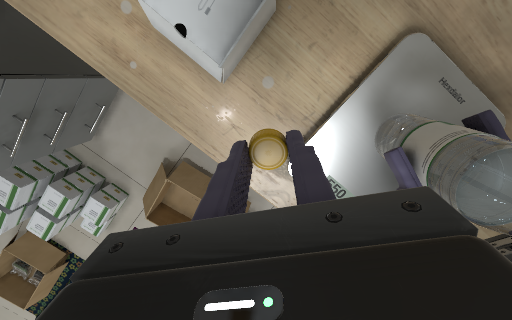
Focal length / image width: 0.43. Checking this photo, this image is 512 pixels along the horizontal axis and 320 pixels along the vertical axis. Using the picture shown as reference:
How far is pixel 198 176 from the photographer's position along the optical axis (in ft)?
4.083

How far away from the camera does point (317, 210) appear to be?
70mm

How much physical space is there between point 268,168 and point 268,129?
30 millimetres

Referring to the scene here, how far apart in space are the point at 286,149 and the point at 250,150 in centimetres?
2.7

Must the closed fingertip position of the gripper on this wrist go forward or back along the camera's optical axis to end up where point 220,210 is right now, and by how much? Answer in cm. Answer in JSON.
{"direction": "back", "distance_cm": 8.3}

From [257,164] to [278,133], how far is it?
0.029m

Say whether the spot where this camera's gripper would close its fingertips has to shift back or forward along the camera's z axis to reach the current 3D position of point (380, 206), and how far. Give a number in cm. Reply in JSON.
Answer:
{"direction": "back", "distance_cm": 11.9}

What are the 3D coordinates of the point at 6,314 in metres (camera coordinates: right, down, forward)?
(-2.106, 1.304, 1.939)

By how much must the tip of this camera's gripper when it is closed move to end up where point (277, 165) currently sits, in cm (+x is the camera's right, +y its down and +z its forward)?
(0.7, 1.3, -0.6)

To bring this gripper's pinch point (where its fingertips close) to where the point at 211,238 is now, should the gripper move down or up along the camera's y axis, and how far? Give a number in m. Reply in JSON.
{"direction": "down", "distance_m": 0.033}

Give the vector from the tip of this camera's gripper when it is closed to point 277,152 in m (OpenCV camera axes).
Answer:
(0.006, 0.003, -0.011)

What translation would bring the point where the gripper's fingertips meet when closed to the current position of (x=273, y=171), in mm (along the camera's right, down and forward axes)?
(15, 25, 150)

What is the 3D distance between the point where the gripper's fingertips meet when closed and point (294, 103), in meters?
0.138

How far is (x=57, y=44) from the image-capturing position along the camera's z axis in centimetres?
95.5

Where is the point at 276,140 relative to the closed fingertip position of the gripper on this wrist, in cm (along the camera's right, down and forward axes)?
(0.5, -0.6, -1.5)

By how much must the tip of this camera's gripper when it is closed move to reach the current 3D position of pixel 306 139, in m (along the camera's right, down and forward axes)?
(0.059, -0.019, 0.130)

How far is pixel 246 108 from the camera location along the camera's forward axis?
1.010ft

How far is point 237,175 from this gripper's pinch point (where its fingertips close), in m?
0.058

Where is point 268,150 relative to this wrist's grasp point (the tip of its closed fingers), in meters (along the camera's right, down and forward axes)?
(-0.001, 0.001, -0.011)

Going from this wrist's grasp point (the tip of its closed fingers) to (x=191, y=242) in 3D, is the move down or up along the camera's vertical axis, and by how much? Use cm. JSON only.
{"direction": "down", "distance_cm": 3.4}
